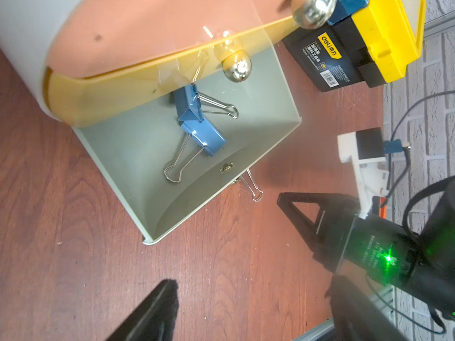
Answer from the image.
left or right to line up w/ the blue binder clip at pixel <209, 139>? Answer in JSON.
=> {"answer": "left"}
Compute the distance along the gripper's forward axis from the finger tips to the blue binder clip at pixel <209, 139>. (Unit: centimeters) Answer in JSON.
=> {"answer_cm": 19.0}
